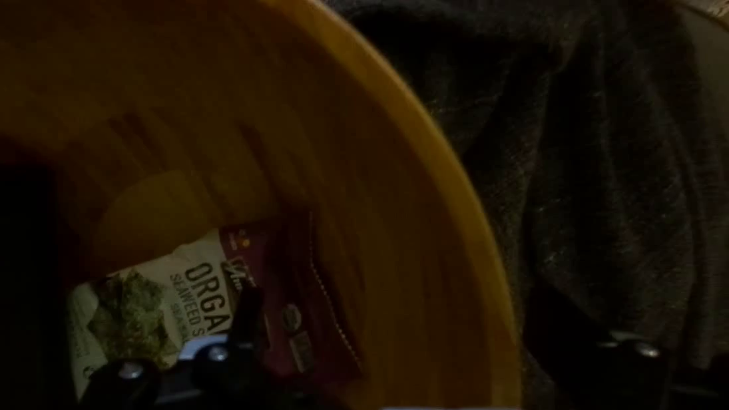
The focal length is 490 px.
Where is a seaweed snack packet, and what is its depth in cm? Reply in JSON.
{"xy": [162, 303], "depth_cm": 22.9}
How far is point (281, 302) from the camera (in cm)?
22.4
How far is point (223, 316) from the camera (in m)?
0.226
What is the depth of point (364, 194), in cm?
19.0
